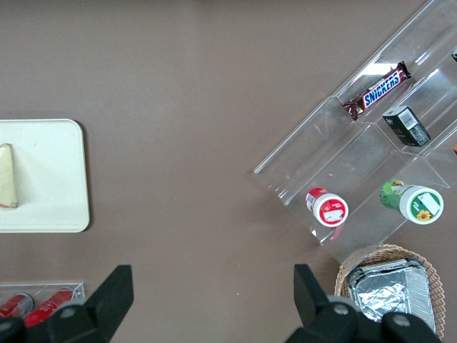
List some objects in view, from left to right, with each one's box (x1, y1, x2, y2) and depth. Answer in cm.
- red white container: [306, 188, 348, 227]; 42.0 cm
- chocolate bar: [343, 61, 411, 120]; 52.4 cm
- black small box: [383, 106, 431, 147]; 46.0 cm

